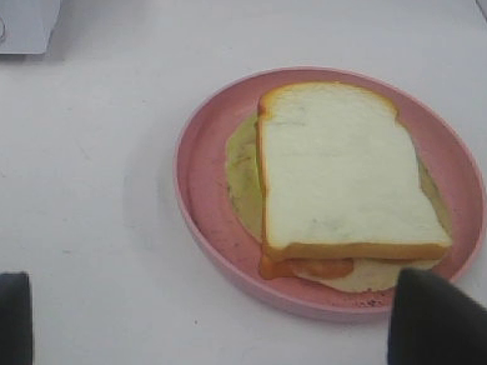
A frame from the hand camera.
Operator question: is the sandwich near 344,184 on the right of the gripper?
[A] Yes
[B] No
A
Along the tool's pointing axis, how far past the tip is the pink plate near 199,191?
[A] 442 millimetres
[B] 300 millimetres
B
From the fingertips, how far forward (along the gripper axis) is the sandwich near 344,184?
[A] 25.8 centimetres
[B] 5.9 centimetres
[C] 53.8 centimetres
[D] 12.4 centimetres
A
